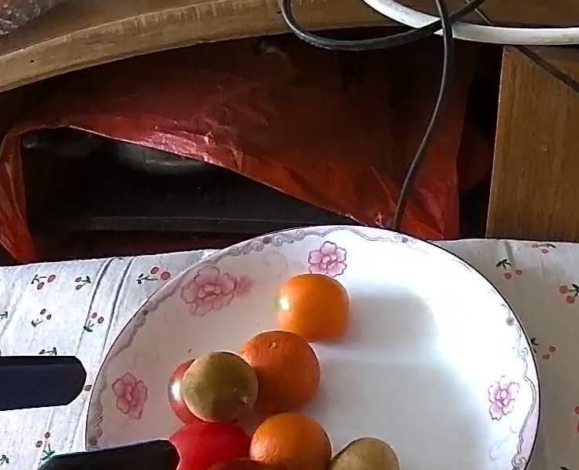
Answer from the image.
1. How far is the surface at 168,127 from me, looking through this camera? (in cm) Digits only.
37.6
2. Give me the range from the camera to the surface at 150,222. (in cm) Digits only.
45.1
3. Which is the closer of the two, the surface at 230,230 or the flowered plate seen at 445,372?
flowered plate seen at 445,372
